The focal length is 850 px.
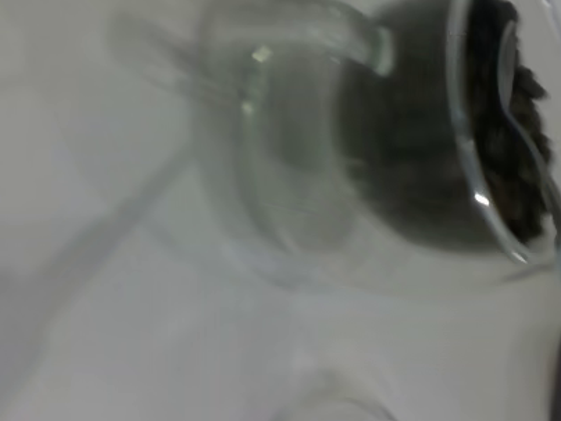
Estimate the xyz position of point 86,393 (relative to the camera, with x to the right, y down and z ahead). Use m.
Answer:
(-0.045, 0.043, 0.204)

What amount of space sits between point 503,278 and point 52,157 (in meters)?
0.24

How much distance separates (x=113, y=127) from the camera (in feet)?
0.71

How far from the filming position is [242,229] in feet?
0.82

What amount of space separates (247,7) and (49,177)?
3.65 inches

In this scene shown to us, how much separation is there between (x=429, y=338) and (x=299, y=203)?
0.09 m

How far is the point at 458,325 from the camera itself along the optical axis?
348 millimetres

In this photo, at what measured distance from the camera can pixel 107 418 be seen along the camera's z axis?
0.681 ft

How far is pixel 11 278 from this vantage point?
7.55 inches

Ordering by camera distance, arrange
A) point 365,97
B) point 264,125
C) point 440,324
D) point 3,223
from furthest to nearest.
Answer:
point 440,324 → point 264,125 → point 365,97 → point 3,223

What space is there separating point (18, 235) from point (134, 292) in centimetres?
3.5

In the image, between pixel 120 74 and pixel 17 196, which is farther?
pixel 120 74

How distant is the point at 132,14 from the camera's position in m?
0.23

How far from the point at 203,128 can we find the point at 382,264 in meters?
0.10

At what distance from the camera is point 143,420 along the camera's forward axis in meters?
0.22

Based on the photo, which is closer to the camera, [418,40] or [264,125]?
[418,40]

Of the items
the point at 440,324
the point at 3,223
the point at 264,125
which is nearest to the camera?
the point at 3,223

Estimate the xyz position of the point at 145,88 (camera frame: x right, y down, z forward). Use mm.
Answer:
(-36, -32, 227)

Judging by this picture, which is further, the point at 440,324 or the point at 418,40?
the point at 440,324

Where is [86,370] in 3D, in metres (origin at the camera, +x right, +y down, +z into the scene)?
(-0.045, 0.037, 0.204)

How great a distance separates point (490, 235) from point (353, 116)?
48 mm

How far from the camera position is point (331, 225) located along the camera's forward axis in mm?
285

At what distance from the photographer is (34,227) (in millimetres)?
197
